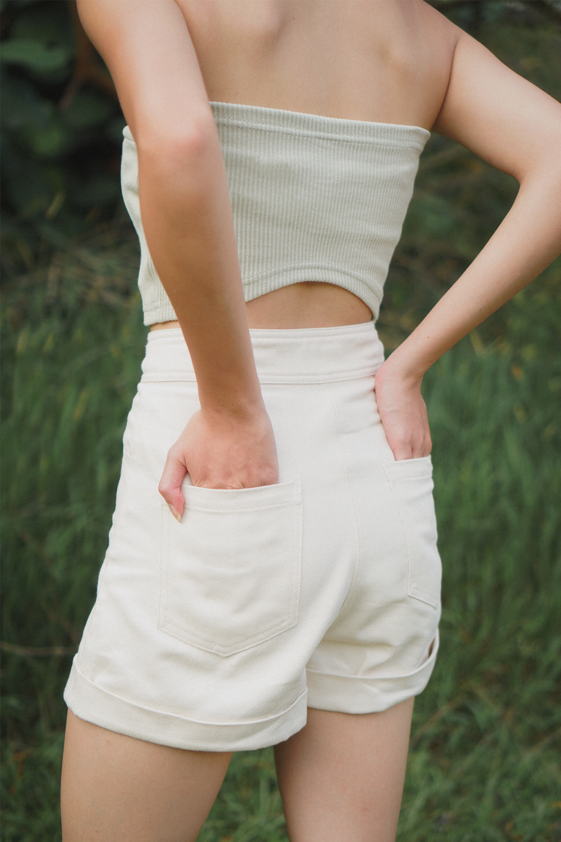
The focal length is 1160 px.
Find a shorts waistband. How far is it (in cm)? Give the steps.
Pixel: (278, 354)
Edge pixels: (144, 360), (382, 352)
Span in the image = √((382 − 144)² + (360 − 352)²) = 238 px
Physical span ≈ 25.0 cm
Depth = focal length × physical span ÷ span in the image = 1160 × 25.0 ÷ 238 = 121.8 cm
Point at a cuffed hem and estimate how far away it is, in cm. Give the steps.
Pixel: (178, 725)
Edge pixels: (67, 705), (303, 727)
Span in the image = √((303 − 67)² + (727 − 705)²) = 237 px
Physical span ≈ 23.4 cm
Depth = focal length × physical span ÷ span in the image = 1160 × 23.4 ÷ 237 = 114.5 cm
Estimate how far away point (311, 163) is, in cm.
118.0
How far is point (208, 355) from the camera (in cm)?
108.0
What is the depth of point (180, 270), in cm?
104.1
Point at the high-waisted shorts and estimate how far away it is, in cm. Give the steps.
Pixel: (263, 562)
Edge pixels: (176, 743), (374, 329)
Span in the image = √((374 − 176)² + (743 − 329)²) = 459 px
Physical span ≈ 46.2 cm
Depth = focal length × physical span ÷ span in the image = 1160 × 46.2 ÷ 459 = 116.8 cm
